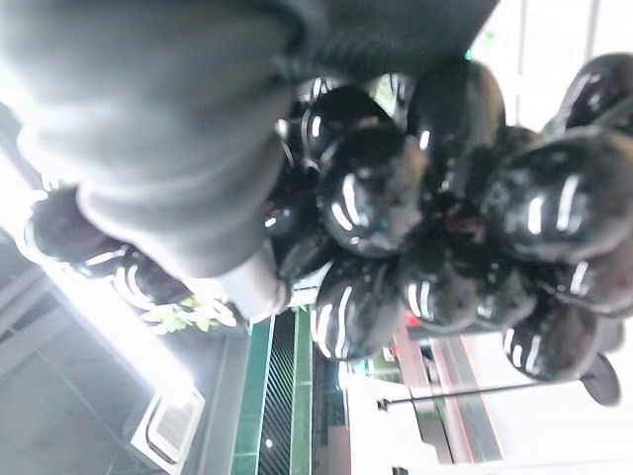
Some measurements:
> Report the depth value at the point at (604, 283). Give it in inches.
3 inches
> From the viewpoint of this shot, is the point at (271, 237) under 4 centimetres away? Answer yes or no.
No
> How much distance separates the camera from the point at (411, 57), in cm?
8 centimetres
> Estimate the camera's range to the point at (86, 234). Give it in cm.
9 centimetres
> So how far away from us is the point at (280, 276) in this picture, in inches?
4 inches
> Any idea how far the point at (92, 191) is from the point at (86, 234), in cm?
4 centimetres
